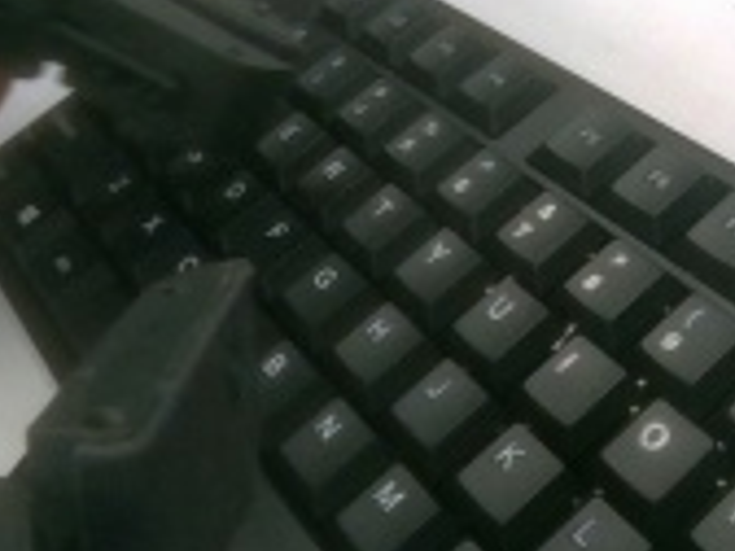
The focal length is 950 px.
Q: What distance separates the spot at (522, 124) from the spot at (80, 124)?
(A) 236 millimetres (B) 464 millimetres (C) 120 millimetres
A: C
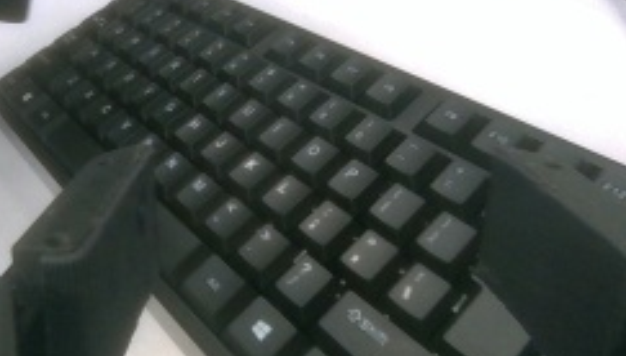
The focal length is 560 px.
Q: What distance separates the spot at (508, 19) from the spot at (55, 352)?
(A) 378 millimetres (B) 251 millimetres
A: B
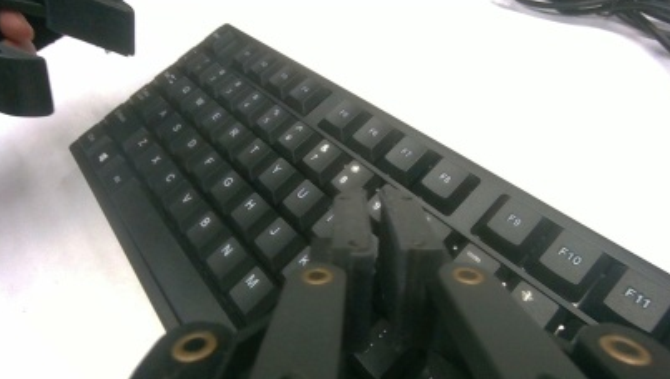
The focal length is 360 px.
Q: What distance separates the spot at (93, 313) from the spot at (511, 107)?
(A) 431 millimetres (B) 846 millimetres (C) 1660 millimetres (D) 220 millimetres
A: D
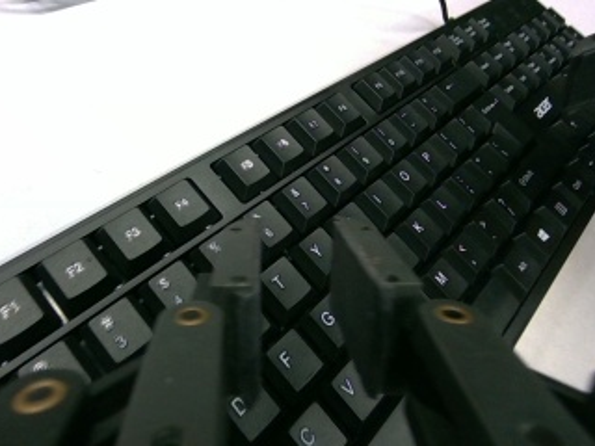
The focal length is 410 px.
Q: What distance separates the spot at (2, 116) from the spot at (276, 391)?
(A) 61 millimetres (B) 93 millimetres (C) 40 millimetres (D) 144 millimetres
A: D
